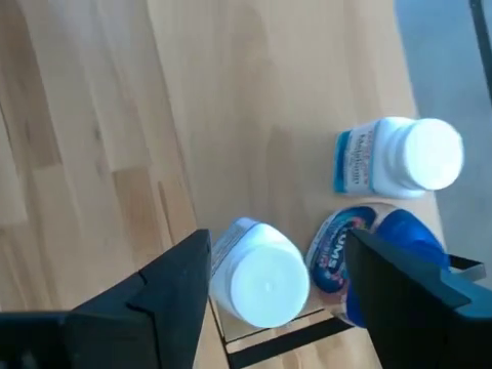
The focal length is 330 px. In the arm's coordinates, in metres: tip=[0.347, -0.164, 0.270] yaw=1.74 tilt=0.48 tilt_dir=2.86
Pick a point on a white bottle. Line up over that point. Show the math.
White bottle: at (399, 155)
Where the gripper would land: (238, 228)
Error right in the image: about 0.082 m
Error up in the image: about 0.039 m
Image right, in the arm's axes = (cos(yaw), sin(yaw)) = (cos(1.74), sin(1.74)) = (-0.168, 0.986)
Image up, in the arm's axes = (-sin(yaw), cos(yaw)) = (-0.986, -0.168)
Move = error right * image right + error up * image up = 0.082 * (-0.168, 0.986) + 0.039 * (-0.986, -0.168) = (-0.052, 0.074) m
Target = tip + move = (0.347, -0.164) + (-0.052, 0.074) = (0.295, -0.090) m
Length of the move = sqrt((-0.052)^2 + 0.074^2) = 0.090 m
Lined up before the move (within 0.02 m)? 0.090 >= 0.02, so no
